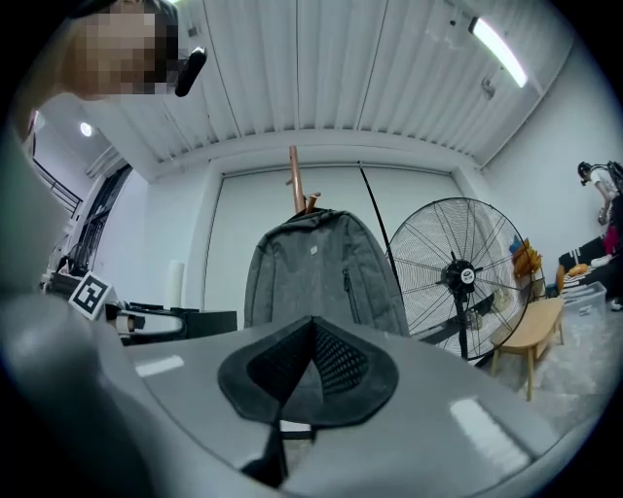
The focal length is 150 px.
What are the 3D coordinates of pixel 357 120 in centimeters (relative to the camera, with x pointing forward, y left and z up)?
(139.8, -53.2, 151.7)

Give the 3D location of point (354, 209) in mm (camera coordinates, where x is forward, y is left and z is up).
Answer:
(1427, -418, 373)

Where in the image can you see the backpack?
(316, 277)

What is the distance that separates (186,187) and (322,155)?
1.624m

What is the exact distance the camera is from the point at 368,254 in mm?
279

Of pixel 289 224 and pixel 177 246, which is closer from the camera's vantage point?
pixel 289 224

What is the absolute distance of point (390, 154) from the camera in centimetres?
160.0

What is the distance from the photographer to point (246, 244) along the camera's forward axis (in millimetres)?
1276

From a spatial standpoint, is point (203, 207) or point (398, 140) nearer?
point (203, 207)

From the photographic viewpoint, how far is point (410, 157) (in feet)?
5.358

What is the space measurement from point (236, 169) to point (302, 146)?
85.1cm

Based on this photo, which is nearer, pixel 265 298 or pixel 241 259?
pixel 265 298

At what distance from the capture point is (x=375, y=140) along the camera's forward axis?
1546 millimetres

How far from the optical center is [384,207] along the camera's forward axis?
1458 mm

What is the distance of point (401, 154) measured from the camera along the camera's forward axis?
159.8 cm

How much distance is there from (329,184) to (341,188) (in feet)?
0.447

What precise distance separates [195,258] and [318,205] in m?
1.251

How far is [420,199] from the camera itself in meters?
1.534
